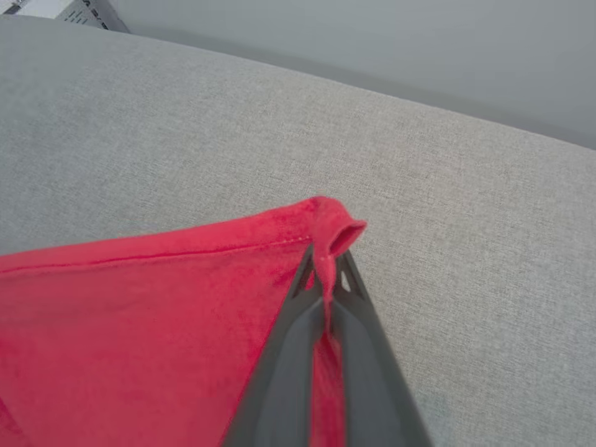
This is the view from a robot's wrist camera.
Input: Checking: how far is the point at (436, 164) from my camera right now?
Output: Around 25cm
Input: i need the depth for the point at (423, 148)
Output: Around 26cm
Input: Estimate depth: the point at (202, 87).
Output: Around 30cm
Input: Q: distance between the point at (160, 95) and the point at (423, 148)?
Output: Around 25cm
